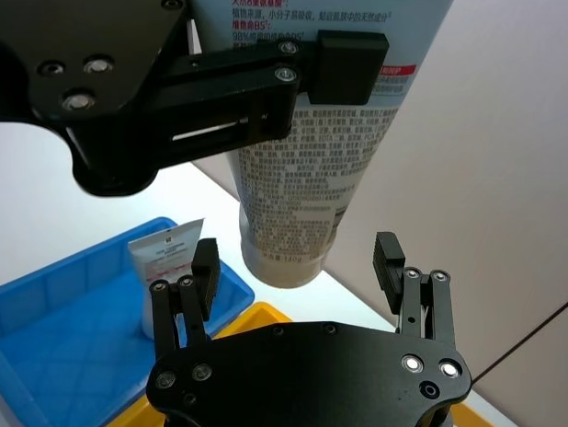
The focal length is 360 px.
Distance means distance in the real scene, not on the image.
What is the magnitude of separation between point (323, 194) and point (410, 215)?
36.3 cm

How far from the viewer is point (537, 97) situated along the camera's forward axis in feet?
1.16

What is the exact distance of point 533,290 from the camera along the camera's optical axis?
0.41 metres

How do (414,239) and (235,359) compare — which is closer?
(235,359)

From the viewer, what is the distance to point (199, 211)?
639 millimetres

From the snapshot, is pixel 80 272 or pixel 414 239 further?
pixel 414 239

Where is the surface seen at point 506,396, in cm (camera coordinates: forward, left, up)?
(47.9, -29.7, -24.3)

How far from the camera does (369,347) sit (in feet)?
0.32

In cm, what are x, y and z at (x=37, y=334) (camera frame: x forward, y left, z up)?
(39.8, 27.4, -13.5)

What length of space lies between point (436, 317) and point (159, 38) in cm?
11.7

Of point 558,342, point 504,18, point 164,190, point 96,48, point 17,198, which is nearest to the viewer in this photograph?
point 96,48

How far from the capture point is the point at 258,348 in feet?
0.32

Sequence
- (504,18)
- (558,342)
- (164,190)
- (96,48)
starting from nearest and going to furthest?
1. (96,48)
2. (504,18)
3. (558,342)
4. (164,190)

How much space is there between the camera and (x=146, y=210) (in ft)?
1.99

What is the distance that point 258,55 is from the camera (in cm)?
9.3

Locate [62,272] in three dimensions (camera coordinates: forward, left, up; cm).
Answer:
(40.5, 25.0, -6.7)

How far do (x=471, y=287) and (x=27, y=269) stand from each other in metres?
0.57

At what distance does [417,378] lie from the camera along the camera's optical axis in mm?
90

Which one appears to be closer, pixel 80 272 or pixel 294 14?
pixel 294 14

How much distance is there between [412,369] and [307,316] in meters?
0.44

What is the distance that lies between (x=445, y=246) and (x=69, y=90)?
1.520ft

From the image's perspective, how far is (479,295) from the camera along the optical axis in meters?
0.45

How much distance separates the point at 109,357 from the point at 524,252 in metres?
0.47
